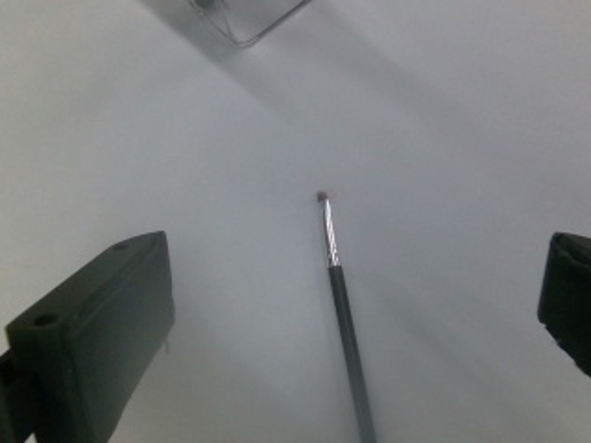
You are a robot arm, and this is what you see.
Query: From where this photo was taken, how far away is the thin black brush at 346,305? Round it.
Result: About 16 cm from the camera.
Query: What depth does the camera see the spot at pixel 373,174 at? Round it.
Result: About 18 cm.
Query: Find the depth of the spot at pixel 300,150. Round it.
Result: The spot at pixel 300,150 sits about 19 cm away.
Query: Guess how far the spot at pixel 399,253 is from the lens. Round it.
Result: I'd say 17 cm.
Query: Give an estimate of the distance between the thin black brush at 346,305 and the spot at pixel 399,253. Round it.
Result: I get 3 cm.
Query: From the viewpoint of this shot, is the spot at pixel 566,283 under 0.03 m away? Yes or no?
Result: no
